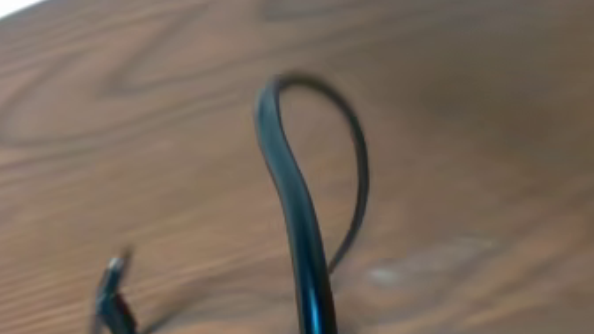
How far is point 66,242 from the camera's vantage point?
0.422 m

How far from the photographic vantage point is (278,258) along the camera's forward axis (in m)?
0.380

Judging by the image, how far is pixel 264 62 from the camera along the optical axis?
0.429 m

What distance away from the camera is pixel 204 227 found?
399 mm

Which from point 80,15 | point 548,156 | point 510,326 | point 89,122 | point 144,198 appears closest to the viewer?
point 510,326

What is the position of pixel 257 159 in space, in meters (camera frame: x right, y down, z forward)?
(-0.027, -0.004, 0.405)

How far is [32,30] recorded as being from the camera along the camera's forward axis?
19.36 inches

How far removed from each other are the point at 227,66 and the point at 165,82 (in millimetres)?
50

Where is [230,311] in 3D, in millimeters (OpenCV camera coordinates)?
(-44, 96, 376)

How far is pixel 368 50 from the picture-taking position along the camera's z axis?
41.1cm

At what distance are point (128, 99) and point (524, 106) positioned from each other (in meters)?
0.287

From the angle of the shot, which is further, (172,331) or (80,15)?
(80,15)

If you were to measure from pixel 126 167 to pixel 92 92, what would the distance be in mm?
73

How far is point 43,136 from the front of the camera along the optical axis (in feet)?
1.496

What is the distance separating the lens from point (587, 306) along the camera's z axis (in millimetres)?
324

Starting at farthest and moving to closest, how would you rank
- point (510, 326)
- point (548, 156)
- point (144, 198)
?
point (144, 198)
point (548, 156)
point (510, 326)

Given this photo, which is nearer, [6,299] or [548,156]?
[548,156]

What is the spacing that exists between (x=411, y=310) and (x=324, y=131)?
5.29 inches

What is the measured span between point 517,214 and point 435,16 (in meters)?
0.151

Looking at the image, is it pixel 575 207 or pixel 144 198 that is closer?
pixel 575 207

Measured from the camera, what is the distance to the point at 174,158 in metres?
0.422

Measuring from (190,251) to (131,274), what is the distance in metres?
0.045

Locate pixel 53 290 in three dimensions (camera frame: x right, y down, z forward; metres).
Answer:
(-0.174, 0.089, 0.412)
